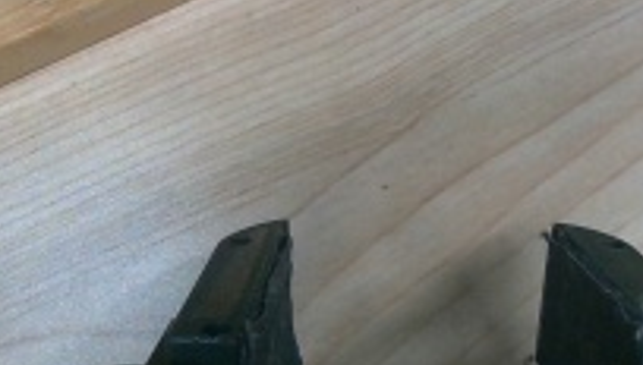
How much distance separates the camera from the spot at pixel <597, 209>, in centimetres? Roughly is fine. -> 12 centimetres
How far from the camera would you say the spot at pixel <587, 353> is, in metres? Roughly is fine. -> 0.08 metres
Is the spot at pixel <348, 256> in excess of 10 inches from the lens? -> no
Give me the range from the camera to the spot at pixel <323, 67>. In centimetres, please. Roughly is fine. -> 14 centimetres
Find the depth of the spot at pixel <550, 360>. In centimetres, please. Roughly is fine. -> 10 centimetres
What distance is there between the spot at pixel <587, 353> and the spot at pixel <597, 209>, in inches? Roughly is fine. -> 2 inches
